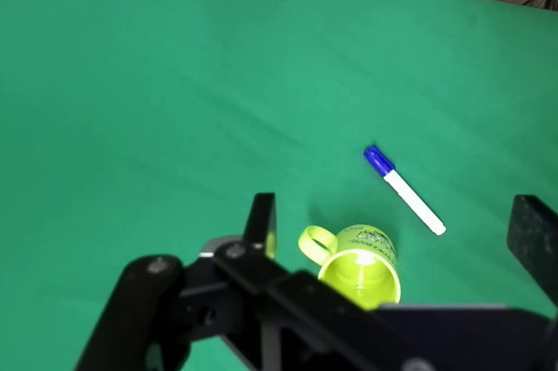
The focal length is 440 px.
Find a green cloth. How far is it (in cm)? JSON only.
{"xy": [183, 79], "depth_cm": 54.0}
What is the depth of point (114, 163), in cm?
57.2
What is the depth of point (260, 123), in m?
0.532
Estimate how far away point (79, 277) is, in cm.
60.9
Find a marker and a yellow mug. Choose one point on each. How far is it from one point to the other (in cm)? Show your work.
Marker: at (376, 158), depth ≈ 50.1 cm
Yellow mug: at (347, 275), depth ≈ 53.5 cm
Offset in the image plane ≈ 14.7 cm
Depth offset = 53.5 - 50.1 = 3.4 cm
Distance = sqrt(offset in the image plane^2 + depth offset^2) = sqrt(14.7^2 + 3.4^2) = 15.1 cm
